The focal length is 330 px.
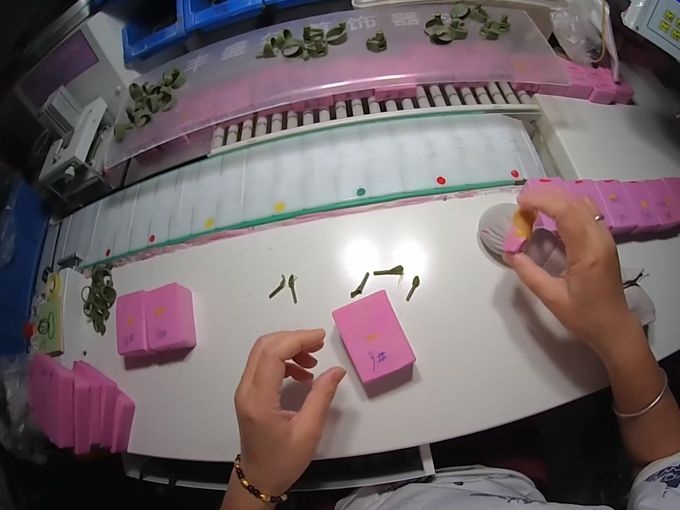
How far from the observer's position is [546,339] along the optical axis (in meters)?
0.290

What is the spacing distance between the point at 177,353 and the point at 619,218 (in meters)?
0.540

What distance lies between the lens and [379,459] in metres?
0.352

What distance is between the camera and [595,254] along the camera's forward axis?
0.194 m

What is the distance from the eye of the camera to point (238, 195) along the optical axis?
1.306 ft

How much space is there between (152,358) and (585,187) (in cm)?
55.4

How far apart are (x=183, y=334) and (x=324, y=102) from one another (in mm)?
347

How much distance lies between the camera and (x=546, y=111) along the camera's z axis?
1.311ft

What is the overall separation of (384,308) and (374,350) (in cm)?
4.0

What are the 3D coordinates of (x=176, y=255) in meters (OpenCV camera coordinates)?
(-0.215, -0.001, 0.395)

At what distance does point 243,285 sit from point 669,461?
49.1 centimetres

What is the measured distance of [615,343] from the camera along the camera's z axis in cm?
19.4

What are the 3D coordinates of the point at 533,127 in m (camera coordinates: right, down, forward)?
(0.282, -0.200, 0.414)

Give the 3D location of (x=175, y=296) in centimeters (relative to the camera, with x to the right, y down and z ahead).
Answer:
(-18.5, 4.3, 33.6)

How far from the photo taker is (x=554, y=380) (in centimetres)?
27.1

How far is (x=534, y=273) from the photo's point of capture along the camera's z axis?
237 mm

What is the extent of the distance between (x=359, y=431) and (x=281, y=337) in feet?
0.443

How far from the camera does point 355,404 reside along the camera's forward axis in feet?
0.984
